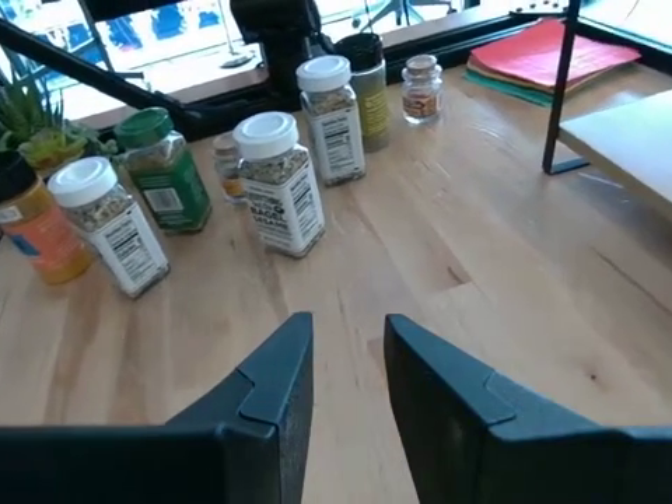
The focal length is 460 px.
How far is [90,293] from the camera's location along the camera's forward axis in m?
0.38

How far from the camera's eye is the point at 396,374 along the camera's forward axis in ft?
0.31

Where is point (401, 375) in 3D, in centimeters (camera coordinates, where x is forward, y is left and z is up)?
(9.1, -1.3, -2.5)

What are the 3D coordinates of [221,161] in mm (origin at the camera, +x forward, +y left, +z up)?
(415, 106, 84)

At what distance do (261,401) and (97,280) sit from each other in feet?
1.24

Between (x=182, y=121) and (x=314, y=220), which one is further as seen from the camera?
(x=182, y=121)

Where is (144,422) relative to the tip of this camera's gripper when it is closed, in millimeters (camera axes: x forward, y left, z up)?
(168, 124, -88)

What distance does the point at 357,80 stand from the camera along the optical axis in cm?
42.0

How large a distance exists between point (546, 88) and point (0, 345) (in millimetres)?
563

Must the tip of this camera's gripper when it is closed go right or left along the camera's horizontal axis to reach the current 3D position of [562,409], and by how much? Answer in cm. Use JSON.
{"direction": "right", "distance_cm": 2.8}

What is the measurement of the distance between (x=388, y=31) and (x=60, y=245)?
55.7 cm

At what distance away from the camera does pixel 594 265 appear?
32.2cm

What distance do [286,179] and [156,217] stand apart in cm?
15.4

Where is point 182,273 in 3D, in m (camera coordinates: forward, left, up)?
(0.376, 0.130, -0.018)

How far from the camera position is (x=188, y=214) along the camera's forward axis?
1.300 ft

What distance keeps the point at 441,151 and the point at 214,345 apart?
0.931ft

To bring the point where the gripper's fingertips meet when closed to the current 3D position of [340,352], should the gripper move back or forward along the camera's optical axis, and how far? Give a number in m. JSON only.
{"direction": "forward", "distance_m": 0.187}

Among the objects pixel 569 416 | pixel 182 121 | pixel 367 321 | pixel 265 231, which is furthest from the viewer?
pixel 182 121

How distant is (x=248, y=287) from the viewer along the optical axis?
1.156 ft

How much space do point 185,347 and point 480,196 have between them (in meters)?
0.27

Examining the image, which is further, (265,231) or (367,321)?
(265,231)

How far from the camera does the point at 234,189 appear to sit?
431 mm

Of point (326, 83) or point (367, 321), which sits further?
point (326, 83)

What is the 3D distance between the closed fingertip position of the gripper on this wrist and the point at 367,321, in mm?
206

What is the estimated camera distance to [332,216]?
0.40 m

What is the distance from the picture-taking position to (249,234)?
401mm

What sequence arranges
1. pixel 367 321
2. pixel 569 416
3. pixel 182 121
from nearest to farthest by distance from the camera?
1. pixel 569 416
2. pixel 367 321
3. pixel 182 121
